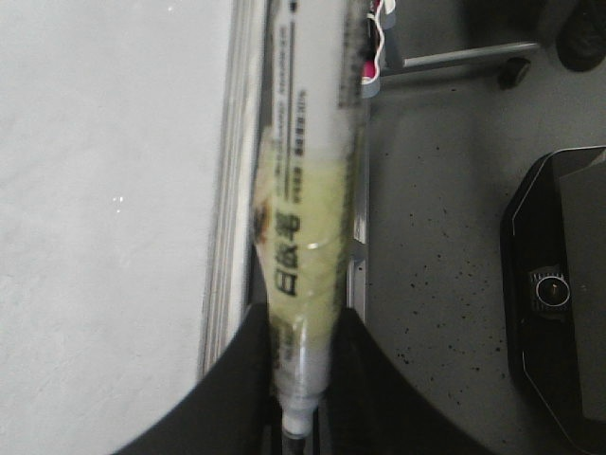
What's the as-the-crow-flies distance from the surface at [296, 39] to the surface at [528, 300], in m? 0.904
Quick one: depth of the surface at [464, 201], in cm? 102.9
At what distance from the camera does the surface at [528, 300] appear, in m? 0.854
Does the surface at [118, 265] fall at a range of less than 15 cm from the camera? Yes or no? No
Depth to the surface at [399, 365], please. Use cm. 100.0
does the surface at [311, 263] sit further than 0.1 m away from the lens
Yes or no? No
